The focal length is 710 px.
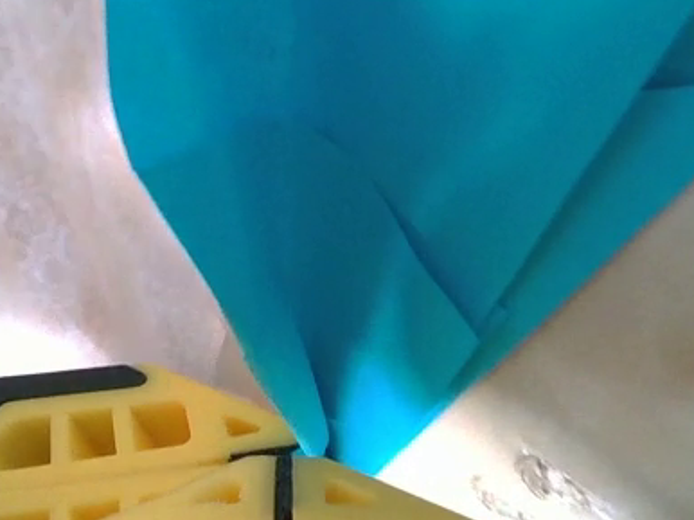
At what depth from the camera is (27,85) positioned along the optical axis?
0.589 feet

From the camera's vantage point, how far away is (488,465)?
0.353ft

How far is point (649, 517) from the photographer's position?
9.1 cm

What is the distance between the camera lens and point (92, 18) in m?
0.144

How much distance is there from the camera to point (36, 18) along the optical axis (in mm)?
163

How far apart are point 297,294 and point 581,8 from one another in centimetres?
5.6

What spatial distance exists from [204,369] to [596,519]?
9.1cm

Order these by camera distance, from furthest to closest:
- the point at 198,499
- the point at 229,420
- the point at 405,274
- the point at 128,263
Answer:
the point at 128,263, the point at 229,420, the point at 405,274, the point at 198,499

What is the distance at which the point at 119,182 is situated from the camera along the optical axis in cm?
16.0

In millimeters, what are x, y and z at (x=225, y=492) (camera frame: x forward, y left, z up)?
(81, 14, -27)

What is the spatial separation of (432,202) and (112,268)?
11.1 centimetres

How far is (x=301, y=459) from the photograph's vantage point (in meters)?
0.088

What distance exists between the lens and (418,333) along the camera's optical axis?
0.101 meters

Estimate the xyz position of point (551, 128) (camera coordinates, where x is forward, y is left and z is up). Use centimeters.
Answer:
(7.9, -2.2, 1.4)

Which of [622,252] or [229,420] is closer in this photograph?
[622,252]

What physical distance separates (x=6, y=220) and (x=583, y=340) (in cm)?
19.9

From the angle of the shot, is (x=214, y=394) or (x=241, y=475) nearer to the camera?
(x=241, y=475)

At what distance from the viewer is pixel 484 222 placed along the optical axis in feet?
0.291

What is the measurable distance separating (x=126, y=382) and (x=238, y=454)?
1.06 inches

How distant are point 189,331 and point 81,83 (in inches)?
2.46

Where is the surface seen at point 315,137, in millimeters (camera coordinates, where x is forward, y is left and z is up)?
(101, 5, 18)

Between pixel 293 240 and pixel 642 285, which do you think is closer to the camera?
pixel 642 285

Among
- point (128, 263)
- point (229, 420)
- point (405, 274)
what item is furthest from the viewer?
point (128, 263)
